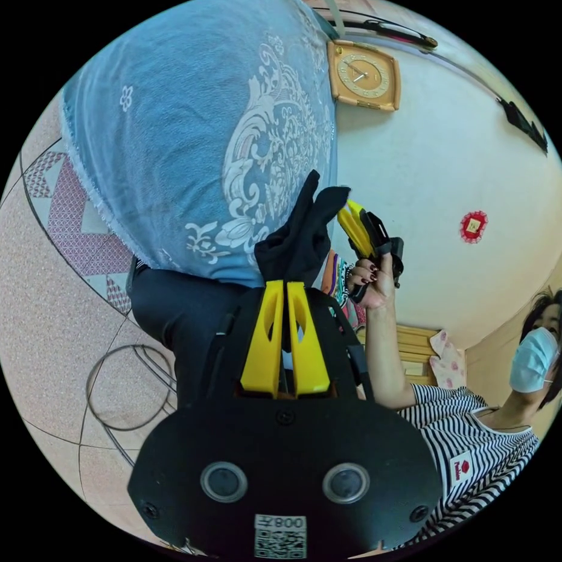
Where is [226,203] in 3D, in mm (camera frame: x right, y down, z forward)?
(-66, -93, 189)

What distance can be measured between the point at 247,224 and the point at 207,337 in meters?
0.184

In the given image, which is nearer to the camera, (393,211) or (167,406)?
(167,406)

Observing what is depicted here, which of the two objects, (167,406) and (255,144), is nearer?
(255,144)

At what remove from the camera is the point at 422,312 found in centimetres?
208.3

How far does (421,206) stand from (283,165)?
5.253ft

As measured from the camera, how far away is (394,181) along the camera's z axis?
1.117 metres

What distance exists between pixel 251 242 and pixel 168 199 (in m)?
0.126

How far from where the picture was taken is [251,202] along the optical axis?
216 millimetres

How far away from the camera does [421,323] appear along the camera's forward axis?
2.255 m

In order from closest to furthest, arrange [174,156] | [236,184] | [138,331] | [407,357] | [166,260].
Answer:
[174,156] < [236,184] < [166,260] < [138,331] < [407,357]

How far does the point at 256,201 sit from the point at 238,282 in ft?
0.471

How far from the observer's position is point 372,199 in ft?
4.345

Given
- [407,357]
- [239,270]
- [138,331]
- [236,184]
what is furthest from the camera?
[407,357]

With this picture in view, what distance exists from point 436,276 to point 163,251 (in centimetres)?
251.3

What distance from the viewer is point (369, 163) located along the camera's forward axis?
1106 millimetres

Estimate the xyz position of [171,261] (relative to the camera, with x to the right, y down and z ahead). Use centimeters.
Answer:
(-24.7, -4.6, 33.8)

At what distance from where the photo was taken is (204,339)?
9.77 inches

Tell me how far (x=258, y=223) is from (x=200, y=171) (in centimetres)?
11.2

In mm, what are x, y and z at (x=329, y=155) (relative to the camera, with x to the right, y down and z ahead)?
(297, -781, 868)

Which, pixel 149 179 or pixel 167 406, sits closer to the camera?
pixel 149 179

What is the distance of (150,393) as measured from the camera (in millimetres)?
744

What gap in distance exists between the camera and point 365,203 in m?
1.382
